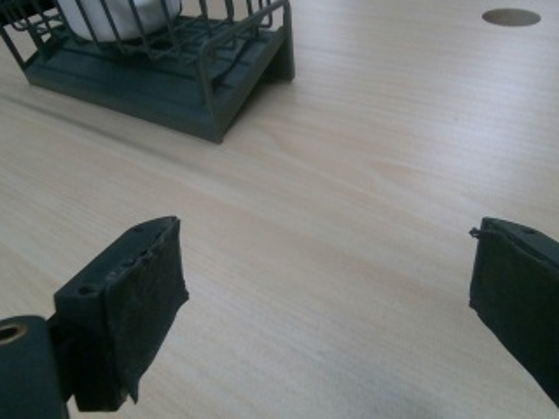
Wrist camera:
The camera depth at the grommet near <510, 18> is 35 centimetres.
In the real scene, the basket near <184, 79> and point <439, 257> are separated by 20 centimetres, point to point.
Comparing how far the basket near <184, 79> and point <484, 334> are from the camera, the farther is the basket near <184, 79>.
Point <241, 68> and the grommet near <510, 18> sit about 28 centimetres from each other.
